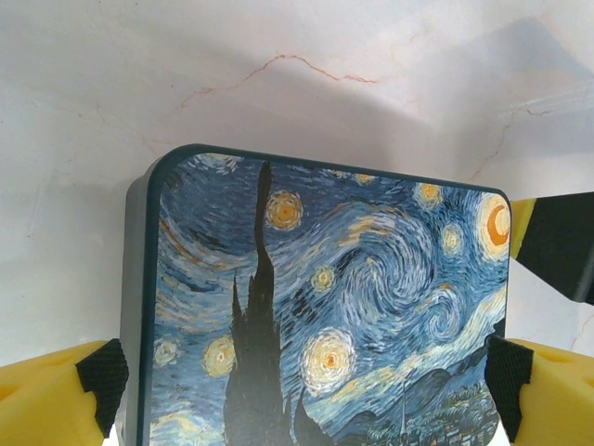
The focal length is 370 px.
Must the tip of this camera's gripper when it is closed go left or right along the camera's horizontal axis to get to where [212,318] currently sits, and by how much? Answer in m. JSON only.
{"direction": "left", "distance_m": 0.027}

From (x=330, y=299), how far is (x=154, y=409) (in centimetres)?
6.5

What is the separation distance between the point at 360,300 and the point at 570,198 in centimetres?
13.0

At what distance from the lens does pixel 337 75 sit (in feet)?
0.710

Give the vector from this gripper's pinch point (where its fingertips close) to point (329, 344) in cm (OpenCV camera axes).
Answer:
(1.0, 0.9, 3.8)

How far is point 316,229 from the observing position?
0.417 ft

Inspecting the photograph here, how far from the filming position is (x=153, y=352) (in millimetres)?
102

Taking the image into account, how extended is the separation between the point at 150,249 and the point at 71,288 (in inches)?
2.87

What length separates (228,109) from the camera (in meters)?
0.182

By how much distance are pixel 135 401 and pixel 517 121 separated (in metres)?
0.353

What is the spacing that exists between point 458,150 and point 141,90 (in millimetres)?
225

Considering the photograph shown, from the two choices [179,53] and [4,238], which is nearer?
[4,238]

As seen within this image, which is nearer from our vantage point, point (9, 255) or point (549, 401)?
point (549, 401)

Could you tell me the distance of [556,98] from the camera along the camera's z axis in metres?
0.357

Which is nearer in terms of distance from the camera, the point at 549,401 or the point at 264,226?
the point at 549,401

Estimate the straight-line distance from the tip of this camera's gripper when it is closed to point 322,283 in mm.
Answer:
39

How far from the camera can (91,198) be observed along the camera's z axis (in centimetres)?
15.2

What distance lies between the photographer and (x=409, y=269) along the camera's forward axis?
148 mm

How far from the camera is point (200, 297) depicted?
10.9 cm

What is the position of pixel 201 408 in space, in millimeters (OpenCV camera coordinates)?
(-29, 56, 110)

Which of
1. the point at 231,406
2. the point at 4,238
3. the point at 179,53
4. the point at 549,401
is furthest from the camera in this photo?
the point at 179,53

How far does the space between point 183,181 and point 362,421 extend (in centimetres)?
11.1

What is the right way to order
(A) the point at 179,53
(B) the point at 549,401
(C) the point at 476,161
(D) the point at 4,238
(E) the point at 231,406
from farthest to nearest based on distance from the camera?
(C) the point at 476,161, (A) the point at 179,53, (D) the point at 4,238, (E) the point at 231,406, (B) the point at 549,401

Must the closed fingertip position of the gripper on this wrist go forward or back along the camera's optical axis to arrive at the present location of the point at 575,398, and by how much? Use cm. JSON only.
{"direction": "back", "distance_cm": 2.9}

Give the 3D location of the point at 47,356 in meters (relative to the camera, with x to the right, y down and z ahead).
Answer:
(-0.056, 0.030, 0.081)

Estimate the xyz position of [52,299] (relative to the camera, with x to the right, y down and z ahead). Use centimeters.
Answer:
(-9.9, 3.1, 14.6)

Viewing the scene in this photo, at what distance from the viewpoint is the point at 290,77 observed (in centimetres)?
20.0
